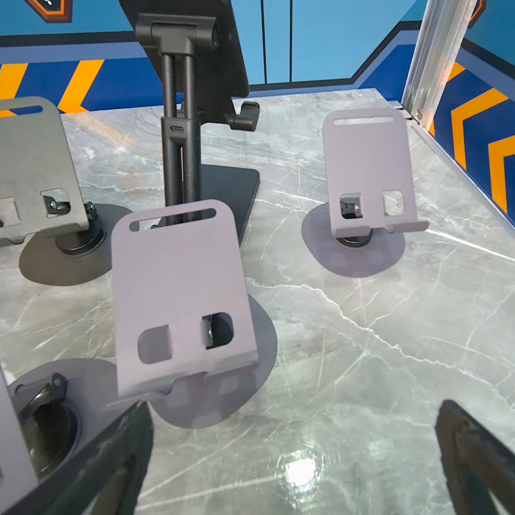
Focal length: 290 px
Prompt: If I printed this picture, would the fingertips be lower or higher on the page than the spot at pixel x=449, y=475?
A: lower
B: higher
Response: B: higher

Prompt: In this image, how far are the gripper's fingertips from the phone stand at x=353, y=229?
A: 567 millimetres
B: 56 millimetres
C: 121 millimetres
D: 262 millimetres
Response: C: 121 millimetres

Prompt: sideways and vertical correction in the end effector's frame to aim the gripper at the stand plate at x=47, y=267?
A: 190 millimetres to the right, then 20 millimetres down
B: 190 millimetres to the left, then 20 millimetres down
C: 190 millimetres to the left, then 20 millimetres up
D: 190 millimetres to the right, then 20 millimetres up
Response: B: 190 millimetres to the left, then 20 millimetres down

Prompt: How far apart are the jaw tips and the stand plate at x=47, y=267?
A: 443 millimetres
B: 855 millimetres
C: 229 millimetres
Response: C: 229 millimetres

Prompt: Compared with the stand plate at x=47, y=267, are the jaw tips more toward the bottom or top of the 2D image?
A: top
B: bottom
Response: B: bottom

